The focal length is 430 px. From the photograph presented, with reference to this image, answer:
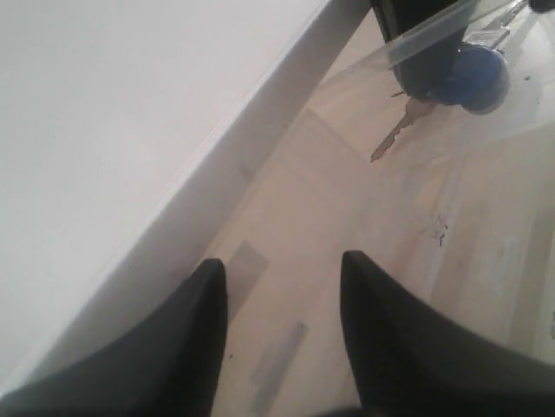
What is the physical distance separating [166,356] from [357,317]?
0.139 feet

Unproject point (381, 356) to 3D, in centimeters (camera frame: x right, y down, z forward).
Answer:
(1.9, 3.0, 7.6)

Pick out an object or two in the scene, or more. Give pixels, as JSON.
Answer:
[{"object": "keys", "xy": [418, 109]}, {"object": "blue fob", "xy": [482, 76]}]

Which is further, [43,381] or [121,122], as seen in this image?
[121,122]

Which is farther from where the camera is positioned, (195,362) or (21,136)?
(21,136)

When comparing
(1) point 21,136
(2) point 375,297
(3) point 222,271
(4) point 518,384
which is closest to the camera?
(4) point 518,384

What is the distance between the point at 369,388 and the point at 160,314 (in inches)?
1.80

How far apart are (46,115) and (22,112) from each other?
0.01 metres

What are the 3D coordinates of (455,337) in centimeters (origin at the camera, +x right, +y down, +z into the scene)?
(2.9, 2.4, 6.9)

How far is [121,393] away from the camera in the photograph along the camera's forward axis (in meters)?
0.06

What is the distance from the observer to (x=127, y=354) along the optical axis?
0.07m

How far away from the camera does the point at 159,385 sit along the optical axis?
0.223ft

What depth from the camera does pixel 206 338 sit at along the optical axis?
100mm

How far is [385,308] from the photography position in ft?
0.27

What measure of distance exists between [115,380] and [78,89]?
0.33m

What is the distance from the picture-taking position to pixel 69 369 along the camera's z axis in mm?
68

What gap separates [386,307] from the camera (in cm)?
8.2

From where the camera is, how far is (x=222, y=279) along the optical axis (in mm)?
120
